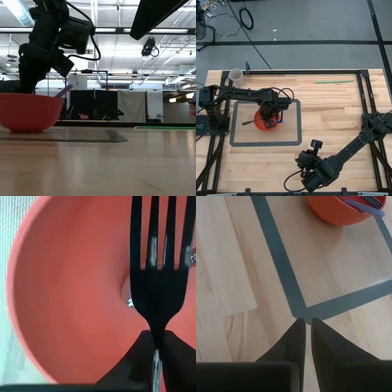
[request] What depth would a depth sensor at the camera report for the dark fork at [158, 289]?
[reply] about 3.7 inches
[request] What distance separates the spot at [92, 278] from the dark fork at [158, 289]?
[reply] about 2.5 inches
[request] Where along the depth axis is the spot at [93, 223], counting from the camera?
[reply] about 5.0 inches
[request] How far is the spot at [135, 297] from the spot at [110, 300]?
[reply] about 2.6 inches
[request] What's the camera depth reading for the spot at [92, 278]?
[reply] about 5.9 inches
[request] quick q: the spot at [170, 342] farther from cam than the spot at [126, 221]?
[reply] no
